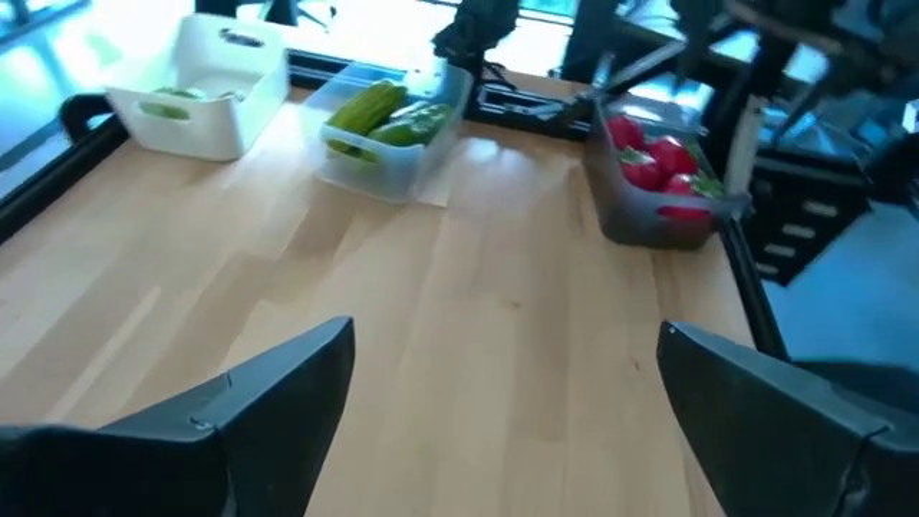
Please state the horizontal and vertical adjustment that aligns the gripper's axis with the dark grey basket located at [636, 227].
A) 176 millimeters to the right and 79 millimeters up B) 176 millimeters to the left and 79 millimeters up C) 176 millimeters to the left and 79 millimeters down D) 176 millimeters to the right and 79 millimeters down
D
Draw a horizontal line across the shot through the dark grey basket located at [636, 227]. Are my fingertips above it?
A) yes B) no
B
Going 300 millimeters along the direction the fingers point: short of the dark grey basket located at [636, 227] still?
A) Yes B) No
A
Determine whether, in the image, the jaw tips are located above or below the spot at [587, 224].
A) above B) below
B
